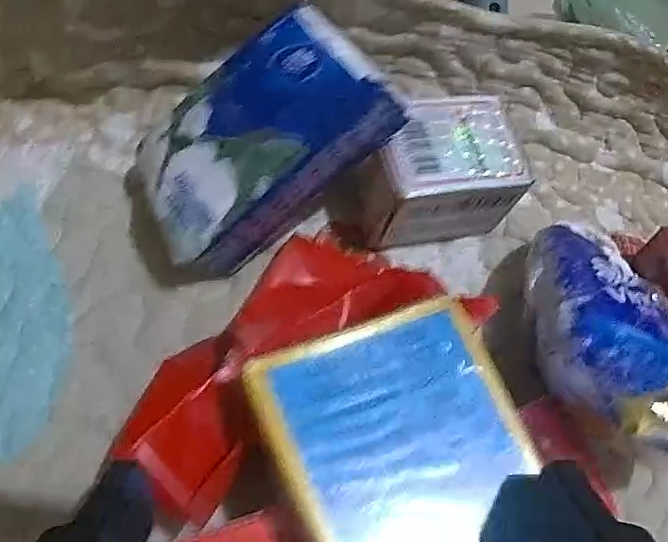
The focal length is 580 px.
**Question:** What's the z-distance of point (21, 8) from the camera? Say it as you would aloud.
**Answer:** sixteen centimetres

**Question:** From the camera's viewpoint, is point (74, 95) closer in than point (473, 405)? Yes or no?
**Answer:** no

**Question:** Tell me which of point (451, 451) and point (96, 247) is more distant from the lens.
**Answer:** point (96, 247)

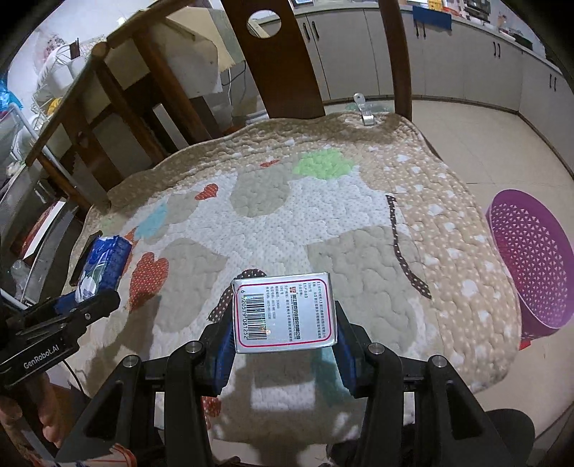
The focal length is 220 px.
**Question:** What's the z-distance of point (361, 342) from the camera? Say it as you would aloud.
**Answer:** eight centimetres

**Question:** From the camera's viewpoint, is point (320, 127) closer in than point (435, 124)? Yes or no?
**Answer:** yes

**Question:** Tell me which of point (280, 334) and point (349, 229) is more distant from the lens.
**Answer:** point (349, 229)

